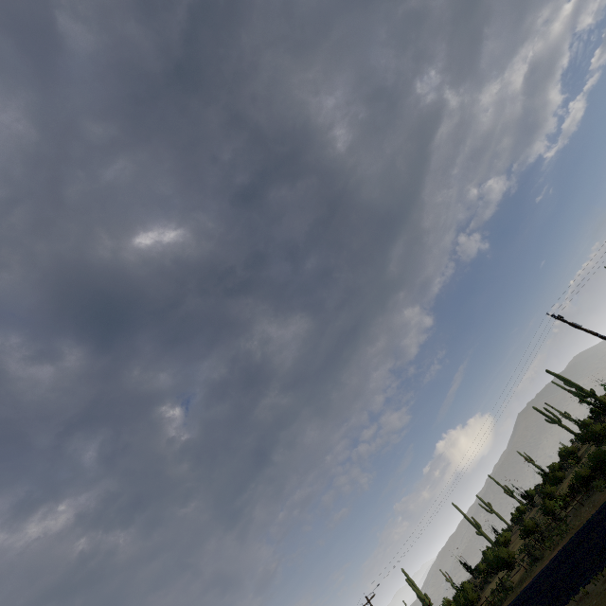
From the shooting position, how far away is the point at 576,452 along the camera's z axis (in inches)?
1876

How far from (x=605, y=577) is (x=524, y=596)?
1227 centimetres

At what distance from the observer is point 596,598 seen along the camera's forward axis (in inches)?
462

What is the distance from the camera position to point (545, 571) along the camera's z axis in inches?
781

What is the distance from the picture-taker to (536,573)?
72.1 ft

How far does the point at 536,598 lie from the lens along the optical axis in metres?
17.6

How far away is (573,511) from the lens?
24000mm

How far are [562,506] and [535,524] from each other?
7479mm

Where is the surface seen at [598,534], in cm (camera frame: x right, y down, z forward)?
(1537, 1203, 1574)

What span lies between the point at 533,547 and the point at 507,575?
9807mm

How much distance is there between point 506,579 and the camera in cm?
2820

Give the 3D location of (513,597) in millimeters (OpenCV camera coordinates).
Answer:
(16133, 22514, 23203)

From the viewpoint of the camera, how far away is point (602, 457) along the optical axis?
71.6ft

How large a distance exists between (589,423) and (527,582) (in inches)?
1851

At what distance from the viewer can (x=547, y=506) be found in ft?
95.9

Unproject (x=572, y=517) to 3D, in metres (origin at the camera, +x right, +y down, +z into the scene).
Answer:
(20.09, 15.99, 22.59)
